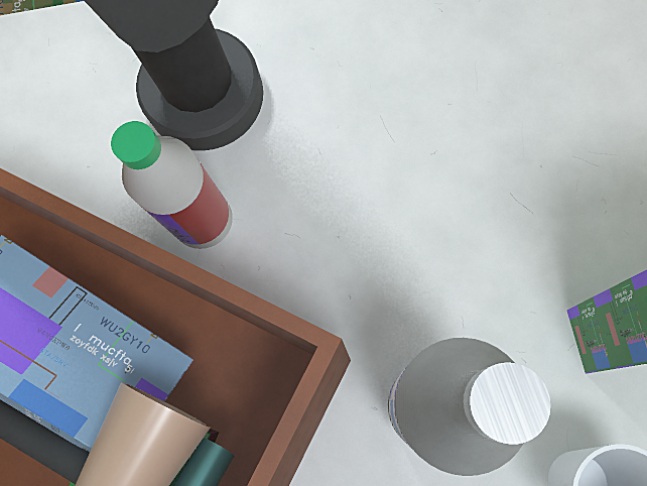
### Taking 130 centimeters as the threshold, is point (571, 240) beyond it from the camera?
no

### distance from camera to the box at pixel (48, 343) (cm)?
I'd estimate 43.4 centimeters.

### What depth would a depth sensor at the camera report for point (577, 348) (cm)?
Roughly 51.1 centimeters.

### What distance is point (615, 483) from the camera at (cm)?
Somewhere near 46.5 centimeters.

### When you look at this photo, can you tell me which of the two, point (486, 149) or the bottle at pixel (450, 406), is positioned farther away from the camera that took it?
Point (486, 149) is the farther one.

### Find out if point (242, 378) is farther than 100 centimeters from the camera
no

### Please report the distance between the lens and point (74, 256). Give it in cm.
I'd estimate 56.9 centimeters.

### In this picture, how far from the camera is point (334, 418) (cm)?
Maybe 51.3 centimeters.

